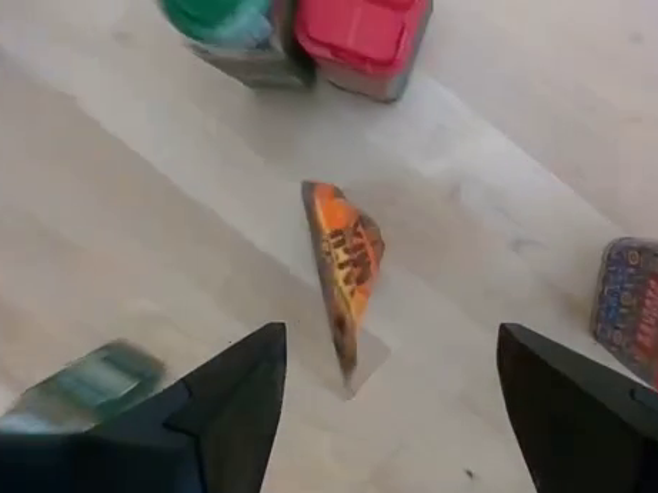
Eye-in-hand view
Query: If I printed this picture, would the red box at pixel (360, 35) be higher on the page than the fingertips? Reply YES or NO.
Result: YES
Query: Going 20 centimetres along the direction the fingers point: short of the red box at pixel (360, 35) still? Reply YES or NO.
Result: NO
